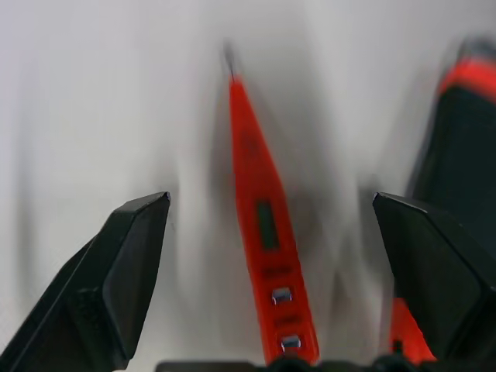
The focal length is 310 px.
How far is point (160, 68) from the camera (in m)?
0.11
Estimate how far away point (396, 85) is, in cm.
11.1
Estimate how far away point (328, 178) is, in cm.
10.4
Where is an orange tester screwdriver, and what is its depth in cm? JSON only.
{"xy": [273, 263], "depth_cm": 9.6}
